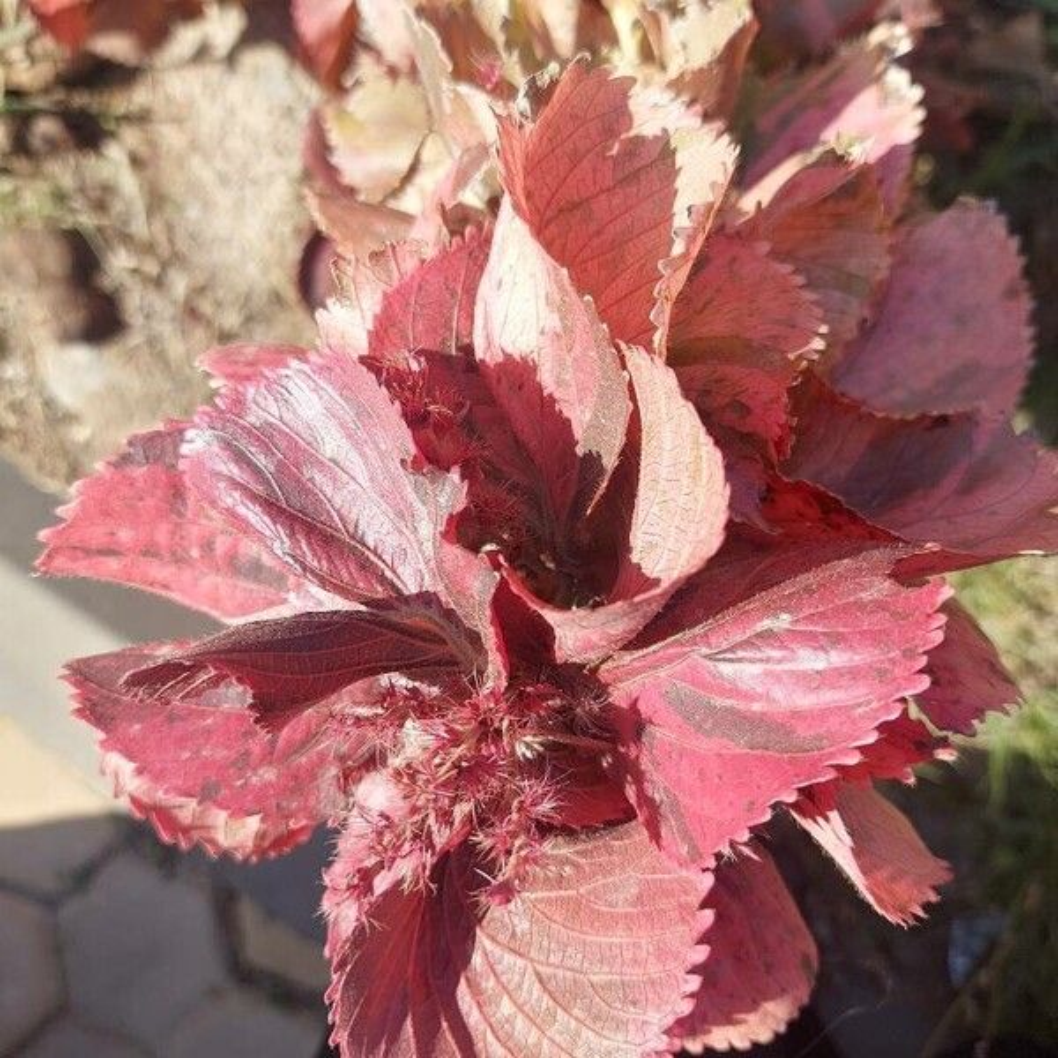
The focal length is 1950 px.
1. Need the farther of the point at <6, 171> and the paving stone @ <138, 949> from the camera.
The paving stone @ <138, 949>
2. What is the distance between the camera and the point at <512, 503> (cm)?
About 105.3 centimeters
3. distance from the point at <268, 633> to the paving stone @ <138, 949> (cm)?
About 109.7 centimeters
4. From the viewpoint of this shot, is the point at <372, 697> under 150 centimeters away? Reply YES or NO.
YES
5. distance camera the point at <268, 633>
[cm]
About 98.1 centimeters
